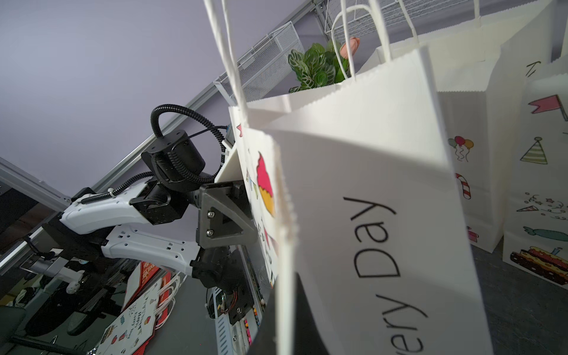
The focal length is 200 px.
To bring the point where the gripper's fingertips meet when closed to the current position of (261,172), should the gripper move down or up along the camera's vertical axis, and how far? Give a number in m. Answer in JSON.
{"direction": "up", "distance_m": 0.051}

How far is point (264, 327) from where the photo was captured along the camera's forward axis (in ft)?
0.209

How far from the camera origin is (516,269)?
27.9 cm

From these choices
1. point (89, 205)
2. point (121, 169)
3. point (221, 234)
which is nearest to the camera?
point (221, 234)

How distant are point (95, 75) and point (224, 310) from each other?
68.9 cm

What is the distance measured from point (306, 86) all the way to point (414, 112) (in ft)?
1.547

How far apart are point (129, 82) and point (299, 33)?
0.575 metres

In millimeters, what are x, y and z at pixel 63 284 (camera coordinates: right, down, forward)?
(-1132, 533, 1011)

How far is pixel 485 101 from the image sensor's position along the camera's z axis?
0.576 feet

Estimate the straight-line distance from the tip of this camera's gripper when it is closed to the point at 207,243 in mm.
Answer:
164

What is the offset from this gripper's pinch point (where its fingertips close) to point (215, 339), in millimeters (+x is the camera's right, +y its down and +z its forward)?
(-169, 325, 384)

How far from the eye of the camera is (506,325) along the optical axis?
0.252 metres

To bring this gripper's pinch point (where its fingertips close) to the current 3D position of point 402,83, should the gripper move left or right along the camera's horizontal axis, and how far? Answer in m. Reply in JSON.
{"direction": "right", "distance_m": 0.037}

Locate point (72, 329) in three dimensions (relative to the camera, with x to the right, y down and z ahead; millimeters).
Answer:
(-1264, 870, 1181)

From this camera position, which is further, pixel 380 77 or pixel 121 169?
pixel 121 169

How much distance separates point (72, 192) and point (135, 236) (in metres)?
0.363

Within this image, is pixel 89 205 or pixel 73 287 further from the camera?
pixel 73 287

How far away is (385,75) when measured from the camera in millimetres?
64

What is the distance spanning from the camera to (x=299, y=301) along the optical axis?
77 mm

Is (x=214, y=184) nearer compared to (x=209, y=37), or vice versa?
(x=214, y=184)

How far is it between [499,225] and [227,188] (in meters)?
0.373

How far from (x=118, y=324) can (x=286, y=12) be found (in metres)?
1.212

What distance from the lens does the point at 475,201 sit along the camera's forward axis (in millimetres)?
259

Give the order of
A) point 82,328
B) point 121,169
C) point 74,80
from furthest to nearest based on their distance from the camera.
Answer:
point 82,328 → point 121,169 → point 74,80

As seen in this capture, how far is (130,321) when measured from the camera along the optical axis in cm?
70.0

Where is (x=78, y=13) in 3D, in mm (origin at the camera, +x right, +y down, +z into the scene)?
(-526, -374, 503)

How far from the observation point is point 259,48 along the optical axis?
26.28 inches
